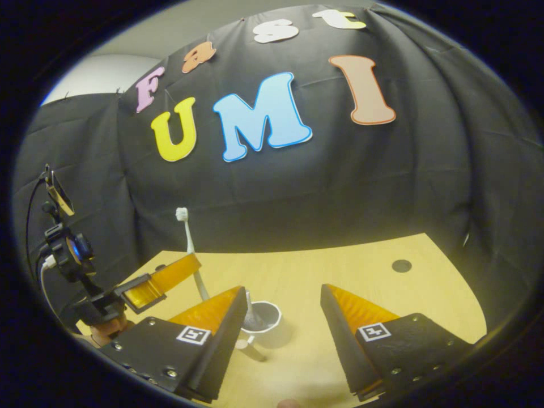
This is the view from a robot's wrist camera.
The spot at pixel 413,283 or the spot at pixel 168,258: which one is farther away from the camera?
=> the spot at pixel 168,258
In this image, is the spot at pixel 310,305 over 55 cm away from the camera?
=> no
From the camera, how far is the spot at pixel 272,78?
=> about 50 cm
